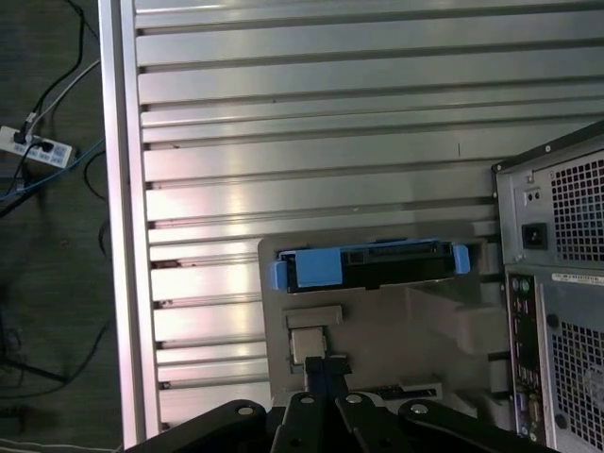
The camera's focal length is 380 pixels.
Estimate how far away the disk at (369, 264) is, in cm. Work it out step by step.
Physical size: about 2.7 cm
Opposite edges: (368, 244), (371, 289)
Size in pixels = sqrt((371 - 368)^2 + (289 - 244)^2) = 45 px
Distance = focal length * physical size / size in pixels = 380 * 2.7 / 45 = 22.8 cm
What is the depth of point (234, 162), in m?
0.380
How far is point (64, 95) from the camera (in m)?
1.220
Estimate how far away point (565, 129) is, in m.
0.390
